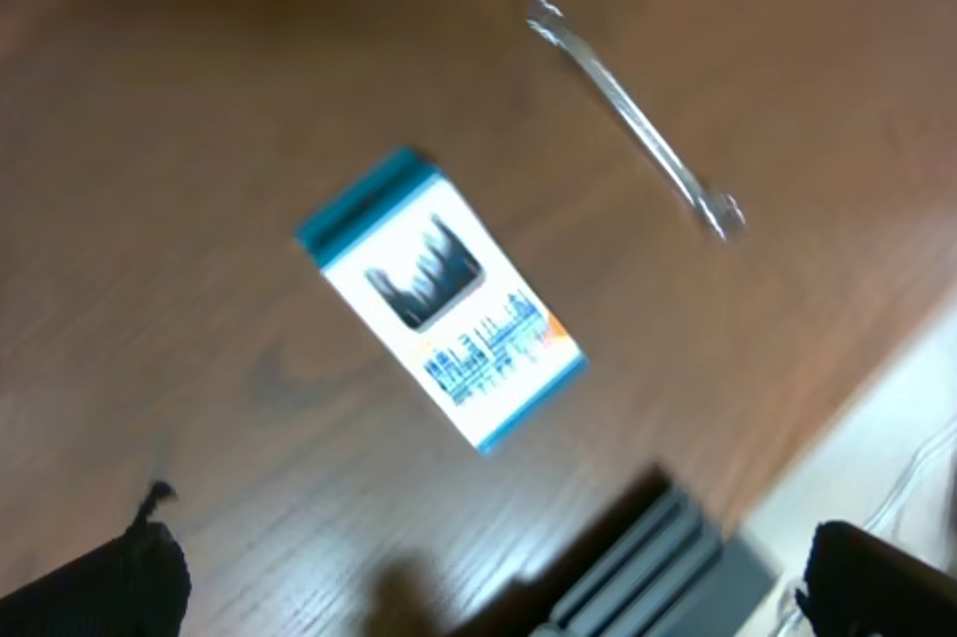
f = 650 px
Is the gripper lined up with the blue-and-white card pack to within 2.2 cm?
no
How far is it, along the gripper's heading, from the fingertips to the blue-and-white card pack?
24 cm
